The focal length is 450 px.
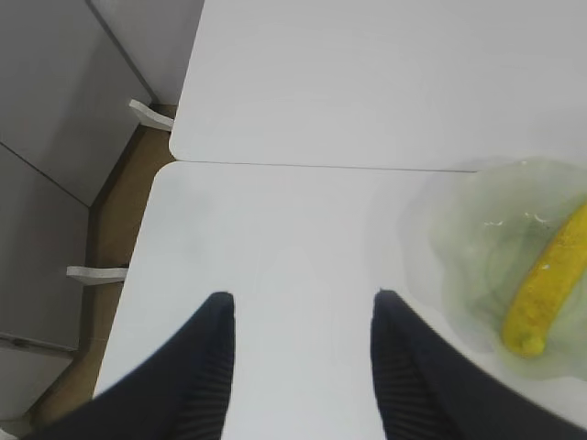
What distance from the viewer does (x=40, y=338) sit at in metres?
1.13

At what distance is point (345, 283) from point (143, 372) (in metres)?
0.42

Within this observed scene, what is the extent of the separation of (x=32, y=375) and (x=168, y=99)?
91.1 cm

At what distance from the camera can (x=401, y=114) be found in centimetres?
56.0

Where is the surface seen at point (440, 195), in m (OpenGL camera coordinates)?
(0.165, 0.011, -0.509)

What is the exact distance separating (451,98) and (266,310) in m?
0.34

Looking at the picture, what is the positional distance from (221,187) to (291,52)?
0.724 ft

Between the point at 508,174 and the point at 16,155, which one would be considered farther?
the point at 16,155

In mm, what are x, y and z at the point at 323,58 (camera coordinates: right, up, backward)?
(40, 201, -617)

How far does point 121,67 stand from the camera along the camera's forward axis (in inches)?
53.26

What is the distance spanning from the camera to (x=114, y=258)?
1.32 meters

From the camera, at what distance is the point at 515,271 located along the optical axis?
0.47m

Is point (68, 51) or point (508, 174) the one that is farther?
point (68, 51)

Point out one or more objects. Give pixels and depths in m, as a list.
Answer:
- plate [459,230]: 0.478 m
- floor [111,230]: 1.364 m

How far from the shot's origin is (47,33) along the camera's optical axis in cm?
108.5

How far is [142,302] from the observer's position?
509mm

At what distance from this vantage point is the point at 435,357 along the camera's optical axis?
0.09m
